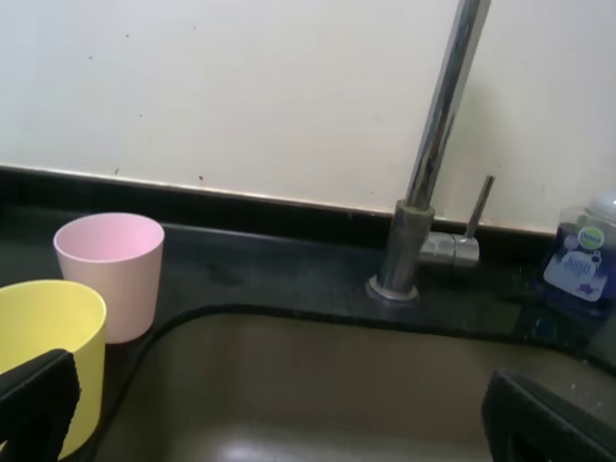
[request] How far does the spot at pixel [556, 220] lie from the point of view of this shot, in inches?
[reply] 21.0 inches.
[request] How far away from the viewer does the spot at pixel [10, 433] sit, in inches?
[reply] 2.7 inches.
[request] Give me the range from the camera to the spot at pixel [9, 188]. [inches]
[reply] 18.6 inches.
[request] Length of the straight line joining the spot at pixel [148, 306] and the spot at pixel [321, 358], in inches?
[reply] 7.0 inches.
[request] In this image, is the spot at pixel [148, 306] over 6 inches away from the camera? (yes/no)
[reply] Yes.
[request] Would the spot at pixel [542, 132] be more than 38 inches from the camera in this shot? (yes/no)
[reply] No.
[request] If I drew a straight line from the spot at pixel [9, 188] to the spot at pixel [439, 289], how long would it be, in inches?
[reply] 20.0 inches.
